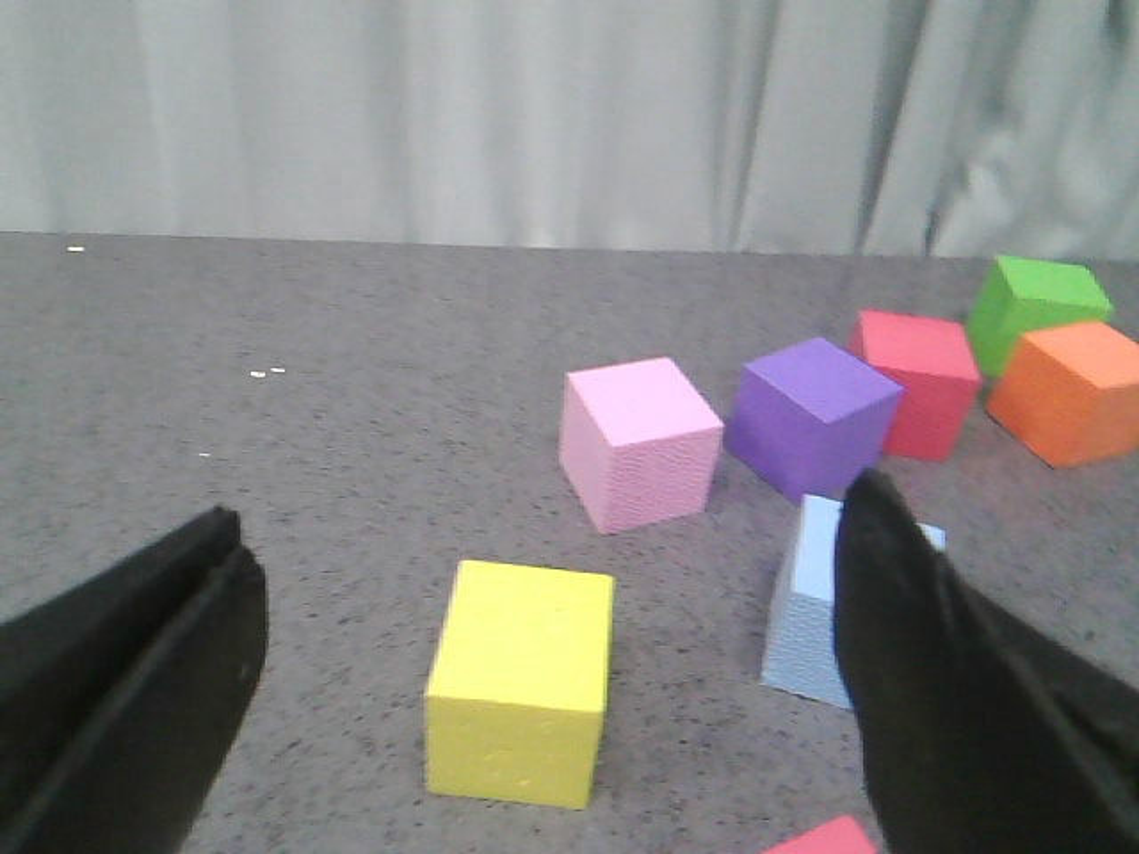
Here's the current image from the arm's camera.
In reality, the yellow cube at (520,675) is 6.0 centimetres wide.
In terms of distance to the camera, between the yellow cube at (520,675) and the orange cube at (1065,395) the larger belongs to the orange cube.
The yellow cube at (520,675) lies at a distance from the blue block at (801,666) of about 13.1 centimetres.
The distance between the lens and the blue block is 36.4 centimetres.
